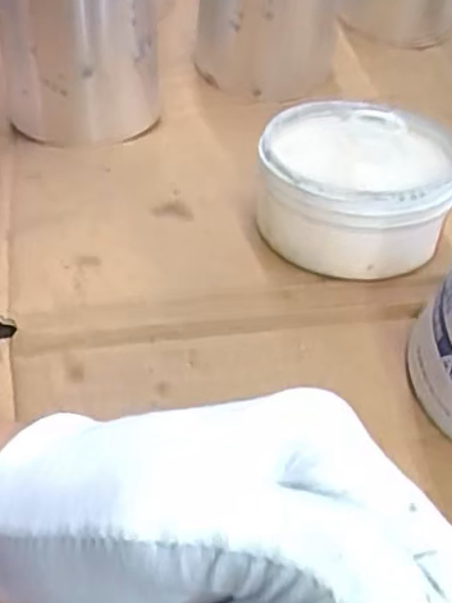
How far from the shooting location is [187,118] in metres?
0.482

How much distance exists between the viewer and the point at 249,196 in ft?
1.273

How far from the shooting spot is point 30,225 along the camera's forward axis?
356 mm

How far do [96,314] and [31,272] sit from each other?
0.122 ft

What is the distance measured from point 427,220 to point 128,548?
0.715 ft

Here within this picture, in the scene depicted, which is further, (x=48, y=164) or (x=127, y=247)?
(x=48, y=164)

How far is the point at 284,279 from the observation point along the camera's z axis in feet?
1.086

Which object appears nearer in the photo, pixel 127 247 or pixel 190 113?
pixel 127 247

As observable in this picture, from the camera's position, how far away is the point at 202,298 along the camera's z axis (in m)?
0.325

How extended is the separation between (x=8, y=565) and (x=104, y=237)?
0.654 ft

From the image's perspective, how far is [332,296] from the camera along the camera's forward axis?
1.079 feet

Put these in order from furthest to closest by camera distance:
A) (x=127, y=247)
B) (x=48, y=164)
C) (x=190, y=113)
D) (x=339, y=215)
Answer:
(x=190, y=113), (x=48, y=164), (x=127, y=247), (x=339, y=215)

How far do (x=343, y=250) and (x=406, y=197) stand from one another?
0.105 ft

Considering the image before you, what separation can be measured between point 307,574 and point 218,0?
17.19 inches

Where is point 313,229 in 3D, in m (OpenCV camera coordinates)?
(0.035, -0.029, 0.318)

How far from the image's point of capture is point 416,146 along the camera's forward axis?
0.344 m

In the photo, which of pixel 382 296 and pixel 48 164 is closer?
pixel 382 296

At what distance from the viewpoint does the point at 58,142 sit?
45.1 centimetres

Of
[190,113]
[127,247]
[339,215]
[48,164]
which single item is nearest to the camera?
[339,215]

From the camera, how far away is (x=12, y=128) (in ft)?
1.512

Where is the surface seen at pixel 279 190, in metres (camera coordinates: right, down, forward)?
(0.022, -0.046, 0.322)

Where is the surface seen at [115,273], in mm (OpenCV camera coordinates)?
(-47, -12, 329)

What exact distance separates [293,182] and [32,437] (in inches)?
6.56
